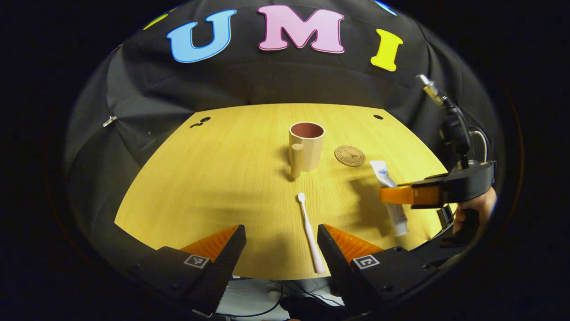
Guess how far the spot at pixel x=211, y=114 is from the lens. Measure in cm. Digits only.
63.1
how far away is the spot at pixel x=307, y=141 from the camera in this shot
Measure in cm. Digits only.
27.9
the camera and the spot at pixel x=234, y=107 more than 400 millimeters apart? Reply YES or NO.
YES
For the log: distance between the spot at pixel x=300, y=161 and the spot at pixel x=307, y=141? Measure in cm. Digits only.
4.6
